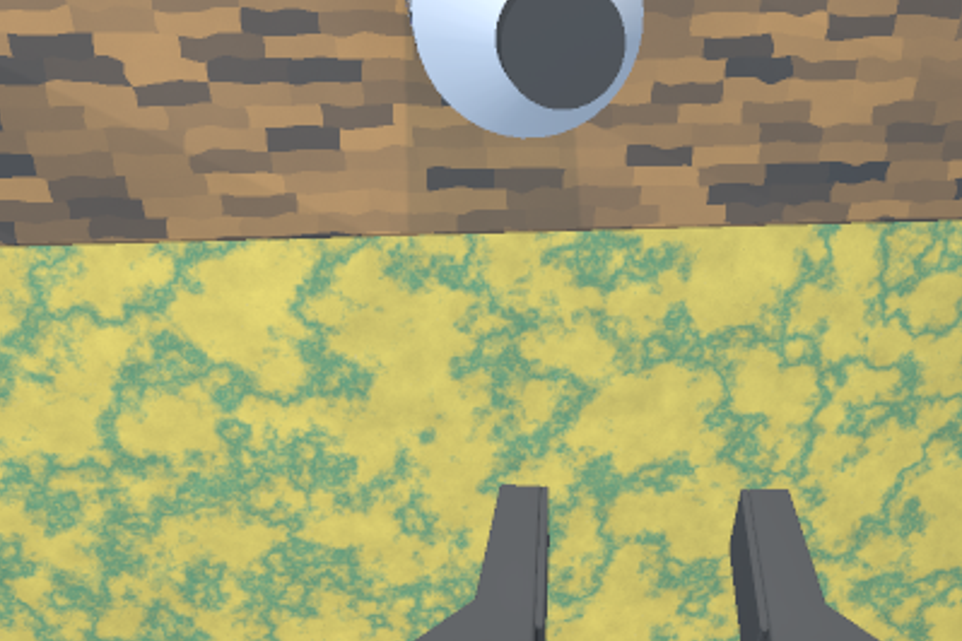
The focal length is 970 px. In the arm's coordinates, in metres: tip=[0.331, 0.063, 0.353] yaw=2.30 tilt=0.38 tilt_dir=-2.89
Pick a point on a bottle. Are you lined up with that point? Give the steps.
Bottle: pixel (536, 32)
Going straight down, the gripper lands at: (467, 111)
Error right in the image ≈ 0.003 m
Error up in the image ≈ 0.053 m
Image right, in the arm's axes = (cos(yaw), sin(yaw)) = (cos(2.30), sin(2.30)) = (-0.666, 0.746)
Image up, in the arm's axes = (-sin(yaw), cos(yaw)) = (-0.746, -0.666)
Move = error right × image right + error up × image up = 0.003 × (-0.666, 0.746) + 0.053 × (-0.746, -0.666) = (-0.042, -0.033) m
Target = tip + move = (0.331, 0.063) + (-0.042, -0.033) = (0.289, 0.030) m
Length of the move = √((-0.042)² + (-0.033)²) = 0.053 m
Lined up (within 0.02 m)? 0.053 ≥ 0.02, so no
